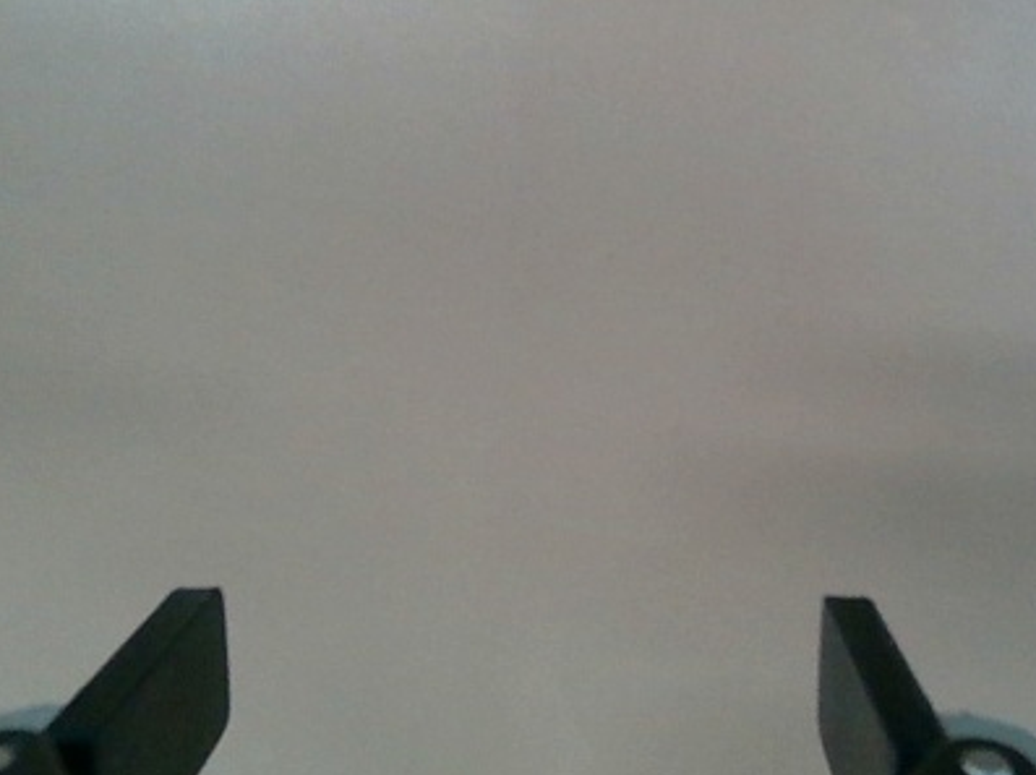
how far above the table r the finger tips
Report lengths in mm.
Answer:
approx. 427 mm
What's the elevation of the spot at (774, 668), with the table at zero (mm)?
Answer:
approx. 0 mm
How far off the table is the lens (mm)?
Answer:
approx. 578 mm
